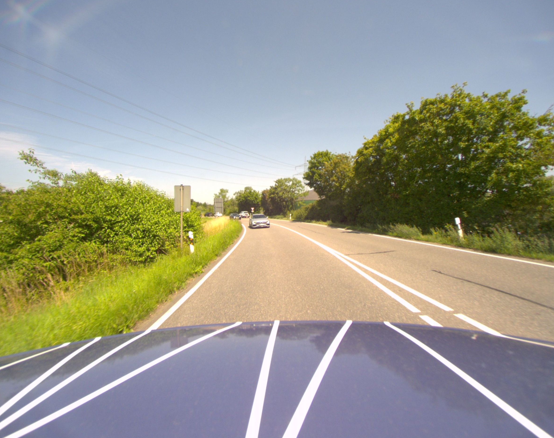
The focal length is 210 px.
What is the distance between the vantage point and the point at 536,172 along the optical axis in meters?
7.81

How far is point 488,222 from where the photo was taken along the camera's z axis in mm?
8557

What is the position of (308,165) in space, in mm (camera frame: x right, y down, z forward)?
(3830, -6336, 25096)

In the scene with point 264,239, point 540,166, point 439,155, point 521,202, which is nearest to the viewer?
point 540,166

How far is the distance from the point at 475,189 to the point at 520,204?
1585 millimetres

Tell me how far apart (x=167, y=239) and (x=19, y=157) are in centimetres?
488

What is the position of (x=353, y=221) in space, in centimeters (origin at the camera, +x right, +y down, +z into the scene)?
(722, 21, 2018)

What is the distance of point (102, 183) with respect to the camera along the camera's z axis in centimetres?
856

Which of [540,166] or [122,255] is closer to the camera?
[122,255]

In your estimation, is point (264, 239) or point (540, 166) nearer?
point (540, 166)

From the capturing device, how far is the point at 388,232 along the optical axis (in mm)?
11389

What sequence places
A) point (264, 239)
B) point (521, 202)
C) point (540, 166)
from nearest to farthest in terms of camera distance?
point (540, 166) → point (521, 202) → point (264, 239)

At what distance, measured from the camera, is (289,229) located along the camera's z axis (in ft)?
63.5

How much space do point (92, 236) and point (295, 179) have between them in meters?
37.1

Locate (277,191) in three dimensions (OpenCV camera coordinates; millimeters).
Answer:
(89, -5182, 40635)

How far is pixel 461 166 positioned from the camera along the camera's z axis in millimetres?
9543

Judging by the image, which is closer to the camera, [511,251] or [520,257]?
[520,257]

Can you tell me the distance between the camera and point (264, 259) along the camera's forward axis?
7.66 meters

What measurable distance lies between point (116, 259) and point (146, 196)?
367 centimetres

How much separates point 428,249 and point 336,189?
50.4 ft

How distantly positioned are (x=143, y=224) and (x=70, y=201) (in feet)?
7.58

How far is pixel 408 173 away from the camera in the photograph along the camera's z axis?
13.6 metres

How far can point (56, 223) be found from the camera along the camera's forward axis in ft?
18.5
